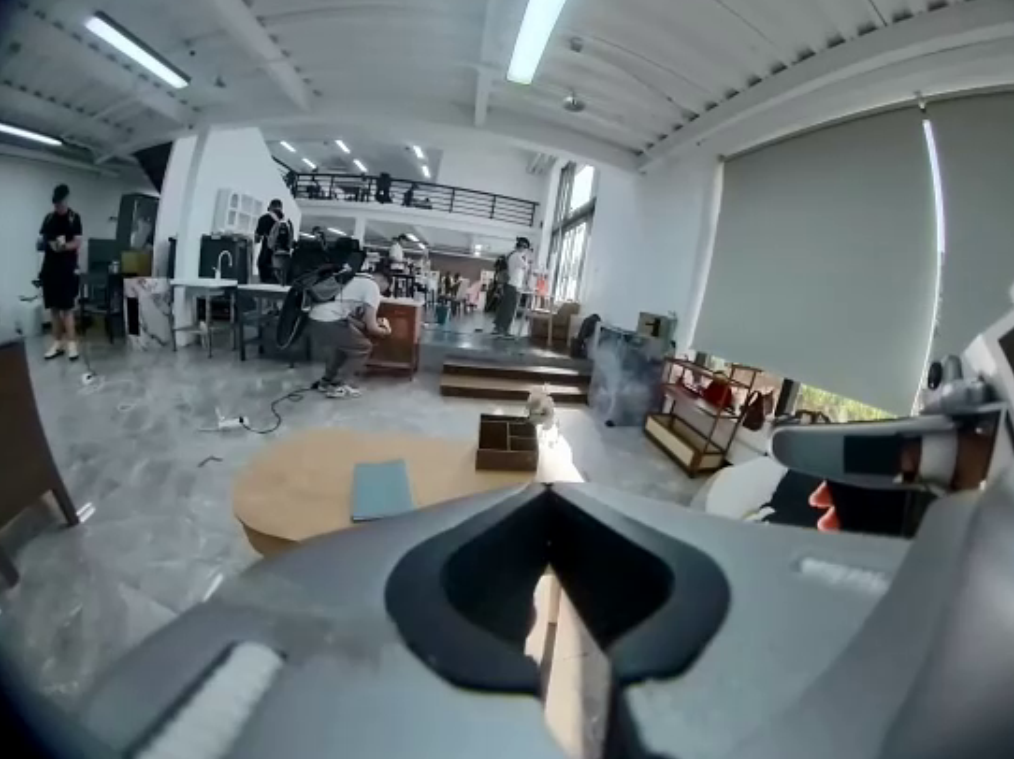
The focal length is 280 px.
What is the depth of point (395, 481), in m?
0.647
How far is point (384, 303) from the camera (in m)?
2.392
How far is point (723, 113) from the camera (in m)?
1.621
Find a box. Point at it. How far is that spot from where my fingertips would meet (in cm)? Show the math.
Where the fingertips would meet: at (559, 468), depth ~ 11.0 cm
Box: at (506, 438), depth ~ 88.2 cm
Forward = object depth - fingertip depth = 88.2 - 11.0 = 77.2 cm
Right of the fingertips ~ -11.8 cm
Down from the fingertips ~ 26.9 cm
Straight-line distance = sqrt(forward**2 + right**2 + down**2) = sqrt(77.2**2 + (-11.8)**2 + 26.9**2) = 82.6 cm
